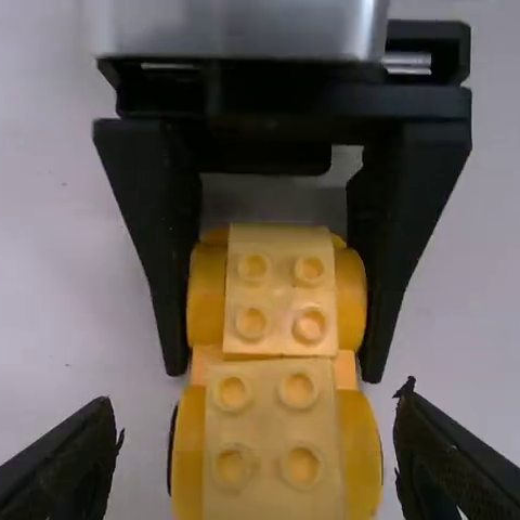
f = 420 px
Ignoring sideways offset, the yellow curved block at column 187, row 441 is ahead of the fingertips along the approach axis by 9mm.
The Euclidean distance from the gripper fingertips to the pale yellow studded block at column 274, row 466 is 16mm.
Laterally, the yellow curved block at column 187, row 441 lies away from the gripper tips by 18mm to the left.
